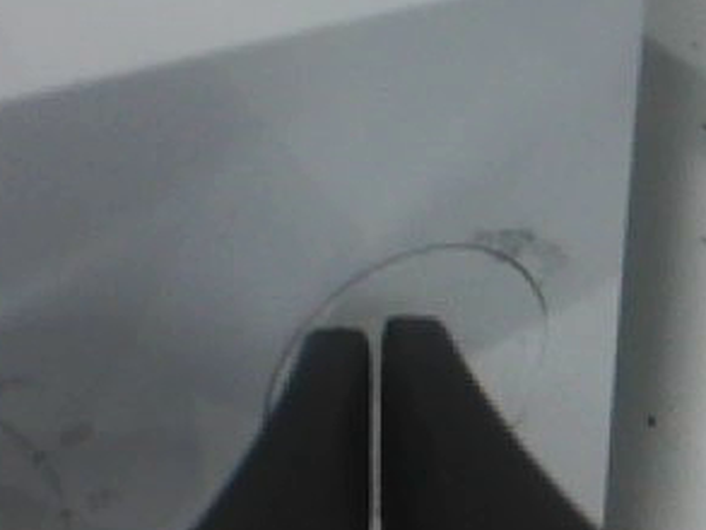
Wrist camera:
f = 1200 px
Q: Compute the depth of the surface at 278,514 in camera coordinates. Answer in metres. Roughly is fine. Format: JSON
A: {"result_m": 0.09}
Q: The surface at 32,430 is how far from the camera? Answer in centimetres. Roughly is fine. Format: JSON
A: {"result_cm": 11}
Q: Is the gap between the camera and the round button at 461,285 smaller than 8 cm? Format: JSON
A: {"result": false}
